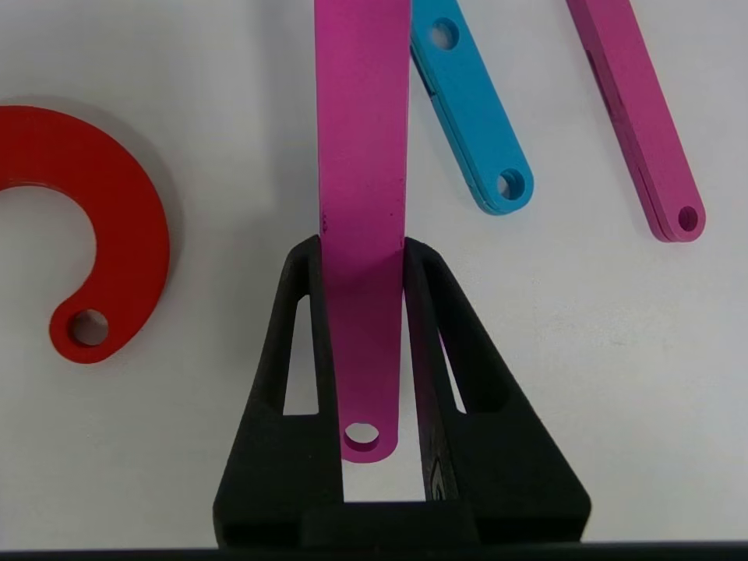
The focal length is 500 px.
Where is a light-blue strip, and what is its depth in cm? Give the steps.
Position in the image: (469, 116)
Opposite edges: (437, 117), (495, 92)
Size in pixels = sqrt((495 - 437)**2 + (117 - 92)**2) = 63 px
Real size ~ 1.9 cm
Distance from the camera = focal length * real size / size in pixels = 500 * 1.9 / 63 = 15.1 cm
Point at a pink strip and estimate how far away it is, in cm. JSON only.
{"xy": [361, 140], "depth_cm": 10.7}
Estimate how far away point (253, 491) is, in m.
0.07
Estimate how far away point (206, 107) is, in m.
0.14
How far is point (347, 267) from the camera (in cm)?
11.7
